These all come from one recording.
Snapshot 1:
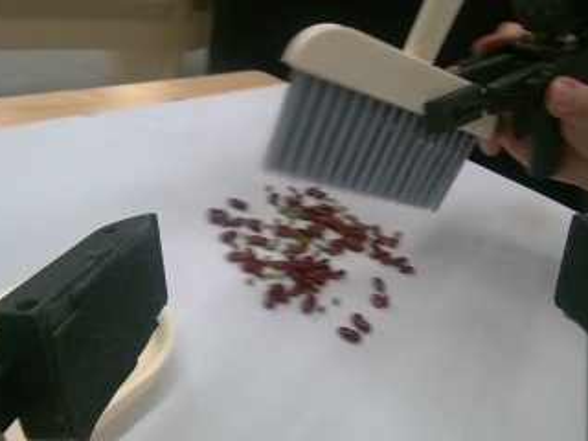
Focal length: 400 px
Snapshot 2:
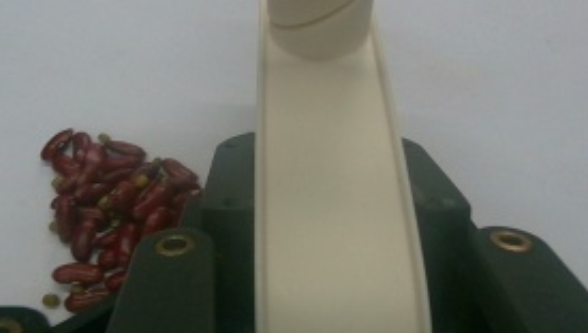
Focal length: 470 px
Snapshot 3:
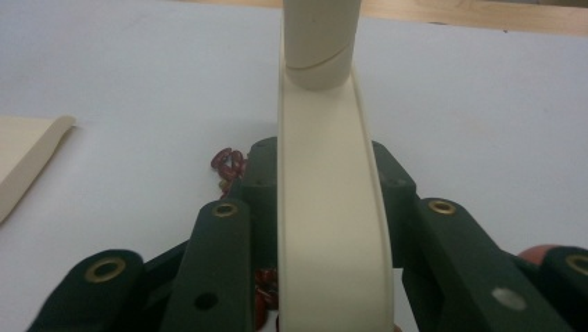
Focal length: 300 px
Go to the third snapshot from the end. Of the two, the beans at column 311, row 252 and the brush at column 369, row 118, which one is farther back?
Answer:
The beans.
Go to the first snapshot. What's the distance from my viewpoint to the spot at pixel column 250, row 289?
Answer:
10.9 inches.
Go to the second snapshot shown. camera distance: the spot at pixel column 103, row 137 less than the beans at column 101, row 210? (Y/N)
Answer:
N.
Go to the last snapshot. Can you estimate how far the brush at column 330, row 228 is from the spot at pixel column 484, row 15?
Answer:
14.9 inches.
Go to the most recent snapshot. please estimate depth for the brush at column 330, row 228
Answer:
2.8 inches.
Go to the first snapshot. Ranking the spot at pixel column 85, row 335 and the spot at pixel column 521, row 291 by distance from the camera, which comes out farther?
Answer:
The spot at pixel column 521, row 291.
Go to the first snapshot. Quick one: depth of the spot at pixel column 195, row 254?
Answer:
11.5 inches.
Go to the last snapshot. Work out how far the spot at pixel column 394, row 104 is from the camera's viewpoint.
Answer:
8.8 inches.
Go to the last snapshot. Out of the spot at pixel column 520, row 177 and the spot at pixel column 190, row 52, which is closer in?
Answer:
The spot at pixel column 520, row 177.
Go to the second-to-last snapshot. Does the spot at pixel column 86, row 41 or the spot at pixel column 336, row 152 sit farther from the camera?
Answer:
The spot at pixel column 86, row 41.
